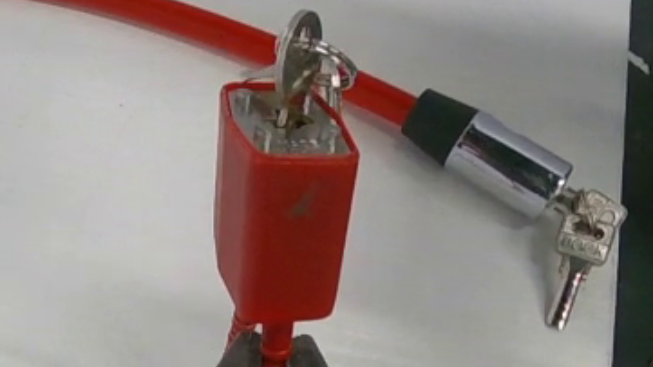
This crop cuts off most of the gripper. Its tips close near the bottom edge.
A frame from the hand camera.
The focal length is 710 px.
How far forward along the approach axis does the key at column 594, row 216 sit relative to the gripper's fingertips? 8.6 centimetres
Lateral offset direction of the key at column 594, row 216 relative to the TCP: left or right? right
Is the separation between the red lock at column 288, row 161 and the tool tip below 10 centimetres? yes
